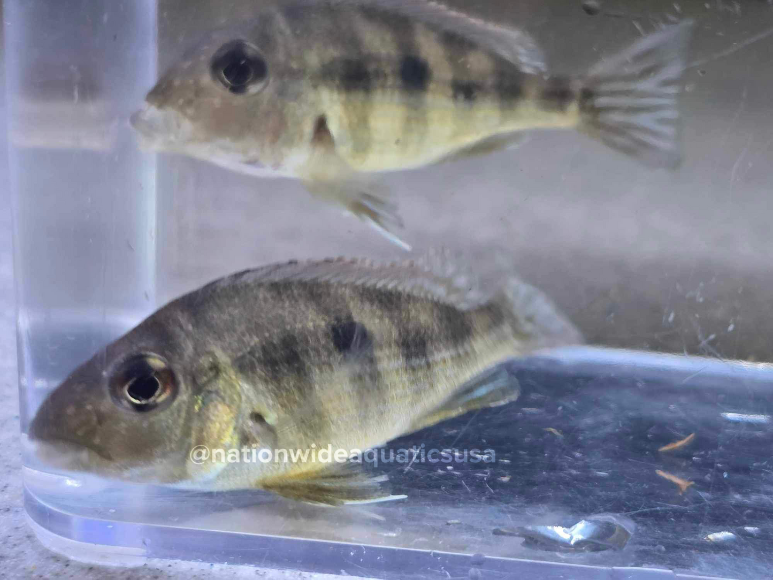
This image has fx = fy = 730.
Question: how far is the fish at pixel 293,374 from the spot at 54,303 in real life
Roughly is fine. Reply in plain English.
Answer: The vector from the spot at 54,303 to the fish at pixel 293,374 has a length of 47 millimetres.

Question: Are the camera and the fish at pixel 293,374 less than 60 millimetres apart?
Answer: No.

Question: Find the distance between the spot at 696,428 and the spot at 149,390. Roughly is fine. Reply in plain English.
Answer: Straight-line distance, the spot at 696,428 to the spot at 149,390: 100 millimetres.

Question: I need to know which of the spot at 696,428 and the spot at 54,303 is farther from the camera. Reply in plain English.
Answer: Between the spot at 54,303 and the spot at 696,428, the one that lies farther from the camera is the spot at 696,428.

